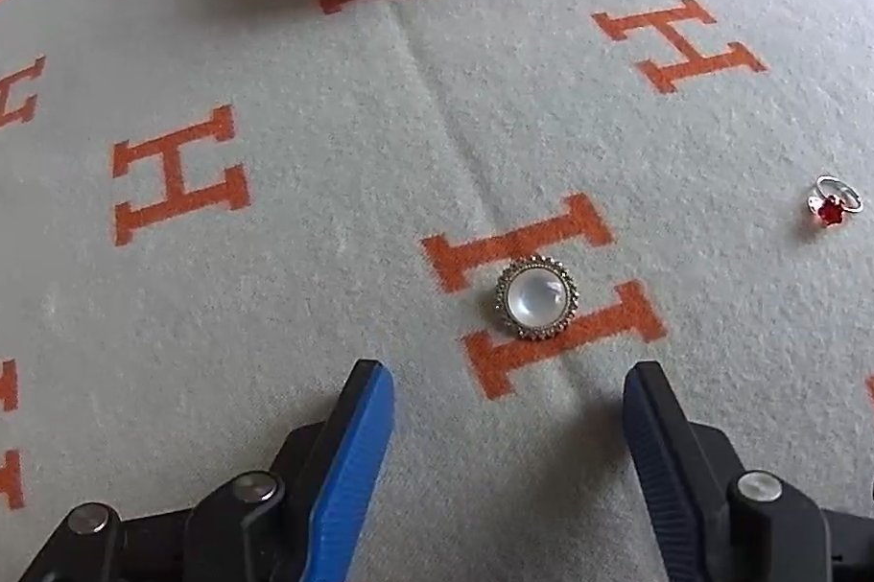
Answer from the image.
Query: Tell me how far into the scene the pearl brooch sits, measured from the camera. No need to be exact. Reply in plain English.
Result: The camera is separated from the pearl brooch by 141 mm.
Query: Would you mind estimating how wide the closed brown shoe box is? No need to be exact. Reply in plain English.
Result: No closed brown shoe box in view, so I can't say.
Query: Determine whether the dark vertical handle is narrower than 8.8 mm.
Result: The camera can't see the dark vertical handle from here.
